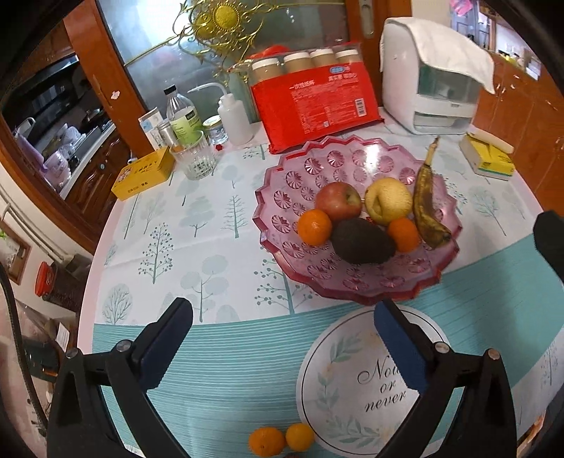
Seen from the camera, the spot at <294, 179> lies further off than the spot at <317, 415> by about 13.8 centimetres.
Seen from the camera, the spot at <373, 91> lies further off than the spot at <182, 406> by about 18.0 centimetres.
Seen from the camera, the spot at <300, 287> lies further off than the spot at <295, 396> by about 7.4 centimetres.
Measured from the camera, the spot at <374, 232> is 23.8 centimetres away.
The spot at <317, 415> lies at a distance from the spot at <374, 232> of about 22.8 centimetres.
